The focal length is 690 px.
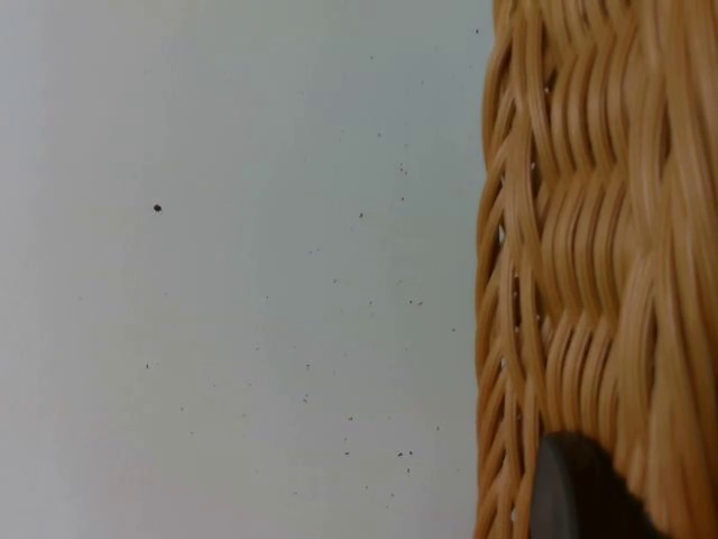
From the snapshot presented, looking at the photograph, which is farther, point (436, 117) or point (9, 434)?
point (436, 117)

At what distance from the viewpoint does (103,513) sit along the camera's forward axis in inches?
8.49

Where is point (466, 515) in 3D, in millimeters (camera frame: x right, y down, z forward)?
(39, 89, 264)

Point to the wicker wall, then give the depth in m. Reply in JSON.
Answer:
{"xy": [595, 258], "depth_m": 0.097}

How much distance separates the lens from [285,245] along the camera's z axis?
246 millimetres

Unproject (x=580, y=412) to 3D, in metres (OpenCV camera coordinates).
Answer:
(0.031, 0.019, 0.099)

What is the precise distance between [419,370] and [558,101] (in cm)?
17.5

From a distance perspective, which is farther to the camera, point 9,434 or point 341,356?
point 341,356

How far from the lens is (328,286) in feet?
0.824

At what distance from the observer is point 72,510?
0.212 metres

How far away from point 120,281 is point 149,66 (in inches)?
2.86

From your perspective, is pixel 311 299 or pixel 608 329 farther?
pixel 311 299

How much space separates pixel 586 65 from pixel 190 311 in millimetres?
166

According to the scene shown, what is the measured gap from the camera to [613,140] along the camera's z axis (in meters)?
0.094

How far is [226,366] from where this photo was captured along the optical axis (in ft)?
0.768

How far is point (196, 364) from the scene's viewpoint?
23.0 cm

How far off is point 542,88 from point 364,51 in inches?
6.93

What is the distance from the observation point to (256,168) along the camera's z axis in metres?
0.244
